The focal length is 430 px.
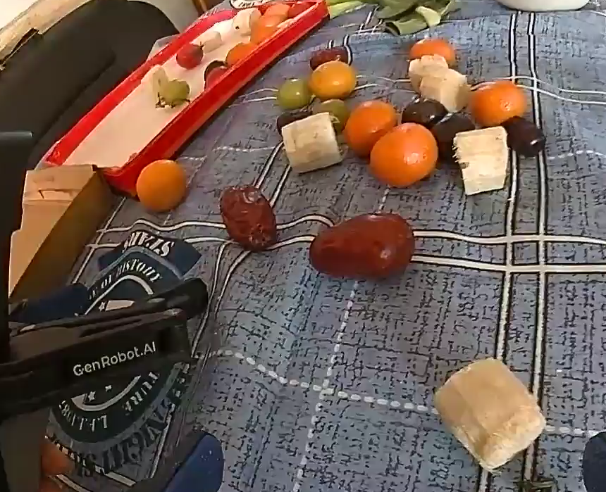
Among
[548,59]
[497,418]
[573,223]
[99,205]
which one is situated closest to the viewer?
[497,418]

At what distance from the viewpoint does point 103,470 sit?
0.605 ft

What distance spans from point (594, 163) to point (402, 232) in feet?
0.388

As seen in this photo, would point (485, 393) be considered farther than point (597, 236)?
No

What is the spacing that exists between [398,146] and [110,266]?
0.676 ft

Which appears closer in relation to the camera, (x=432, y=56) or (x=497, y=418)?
(x=497, y=418)

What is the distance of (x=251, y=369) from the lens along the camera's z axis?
7.04 inches

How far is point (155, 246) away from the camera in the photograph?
274 millimetres

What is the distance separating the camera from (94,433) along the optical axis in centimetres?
20.1

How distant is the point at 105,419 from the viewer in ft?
0.668

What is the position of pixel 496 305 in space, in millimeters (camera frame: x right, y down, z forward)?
(80, 24, 167)

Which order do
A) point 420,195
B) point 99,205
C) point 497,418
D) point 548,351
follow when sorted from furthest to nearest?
1. point 99,205
2. point 420,195
3. point 548,351
4. point 497,418

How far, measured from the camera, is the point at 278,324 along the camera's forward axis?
19.4 cm

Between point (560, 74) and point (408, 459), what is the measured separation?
286mm

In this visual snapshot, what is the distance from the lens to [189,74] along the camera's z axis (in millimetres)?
466

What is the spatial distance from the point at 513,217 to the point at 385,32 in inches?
9.03

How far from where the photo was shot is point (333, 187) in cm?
24.8

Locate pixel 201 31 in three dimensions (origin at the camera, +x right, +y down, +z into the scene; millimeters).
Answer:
(-151, -295, 536)

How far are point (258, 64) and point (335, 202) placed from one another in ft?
0.696

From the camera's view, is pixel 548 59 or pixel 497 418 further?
pixel 548 59

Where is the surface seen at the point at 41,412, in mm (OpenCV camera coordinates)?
(-102, 56, 134)

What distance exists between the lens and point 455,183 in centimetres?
22.2

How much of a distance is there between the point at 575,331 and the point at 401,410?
0.078 m
